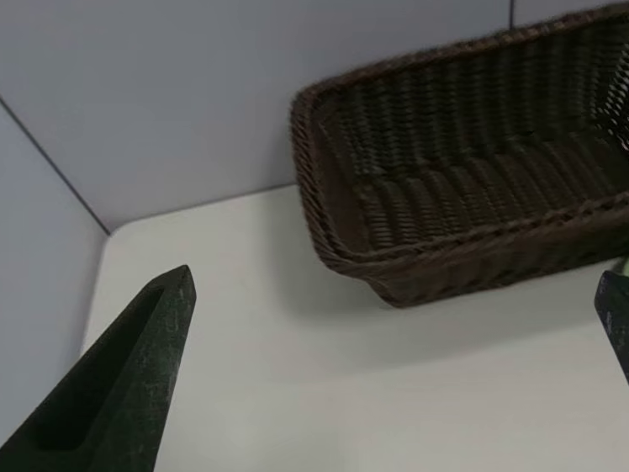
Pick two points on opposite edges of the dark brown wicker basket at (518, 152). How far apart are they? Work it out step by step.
Actual size ≈ 18.8 cm
Opposite edges: (514, 30), (573, 266)
Size in the image = sqrt((573 - 514)^2 + (266 - 30)^2) = 243 px
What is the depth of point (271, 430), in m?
0.383
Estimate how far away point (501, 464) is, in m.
0.338
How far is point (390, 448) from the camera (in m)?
0.358
